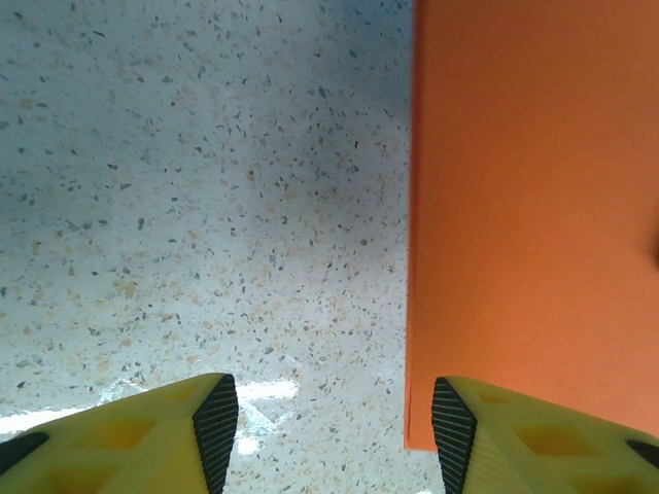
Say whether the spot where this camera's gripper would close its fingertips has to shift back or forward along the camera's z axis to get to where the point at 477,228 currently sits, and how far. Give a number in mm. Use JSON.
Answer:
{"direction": "forward", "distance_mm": 27}

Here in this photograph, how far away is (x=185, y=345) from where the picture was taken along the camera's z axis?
16.0 centimetres

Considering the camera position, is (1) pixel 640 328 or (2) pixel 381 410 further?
(2) pixel 381 410

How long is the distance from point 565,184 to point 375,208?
0.341ft

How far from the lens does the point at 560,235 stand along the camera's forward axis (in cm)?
11.5

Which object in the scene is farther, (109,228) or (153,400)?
(109,228)

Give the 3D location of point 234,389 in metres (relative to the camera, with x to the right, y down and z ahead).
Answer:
(-0.022, 0.033, 0.093)

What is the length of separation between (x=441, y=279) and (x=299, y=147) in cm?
9.1

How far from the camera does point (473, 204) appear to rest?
0.388 ft

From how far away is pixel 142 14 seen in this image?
140 millimetres

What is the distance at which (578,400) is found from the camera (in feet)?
0.416

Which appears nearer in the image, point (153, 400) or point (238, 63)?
point (153, 400)

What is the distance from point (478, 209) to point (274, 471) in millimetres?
154

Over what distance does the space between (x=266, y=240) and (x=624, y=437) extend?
138 mm

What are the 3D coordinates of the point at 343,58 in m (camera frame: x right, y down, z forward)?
(0.007, -0.088, 0.187)

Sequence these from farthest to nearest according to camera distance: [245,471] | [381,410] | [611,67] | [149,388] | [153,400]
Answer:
1. [381,410]
2. [245,471]
3. [149,388]
4. [611,67]
5. [153,400]

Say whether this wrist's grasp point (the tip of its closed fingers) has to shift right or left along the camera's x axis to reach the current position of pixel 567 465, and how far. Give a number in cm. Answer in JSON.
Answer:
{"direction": "right", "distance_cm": 3.2}

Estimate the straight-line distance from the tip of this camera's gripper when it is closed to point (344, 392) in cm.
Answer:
12.2

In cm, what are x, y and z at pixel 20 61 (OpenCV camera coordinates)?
(-9.6, -5.8, 12.4)

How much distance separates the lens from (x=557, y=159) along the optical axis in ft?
0.362

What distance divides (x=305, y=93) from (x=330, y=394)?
5.73 inches

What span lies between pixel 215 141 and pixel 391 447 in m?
0.191

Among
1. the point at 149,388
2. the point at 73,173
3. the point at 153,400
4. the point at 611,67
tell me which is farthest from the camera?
the point at 149,388

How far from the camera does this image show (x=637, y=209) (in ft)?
0.356

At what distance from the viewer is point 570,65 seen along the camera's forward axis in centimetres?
10.4

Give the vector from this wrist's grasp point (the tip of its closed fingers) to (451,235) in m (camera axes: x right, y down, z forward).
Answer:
(0.036, -0.038, 0.028)

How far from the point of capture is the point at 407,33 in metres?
0.206
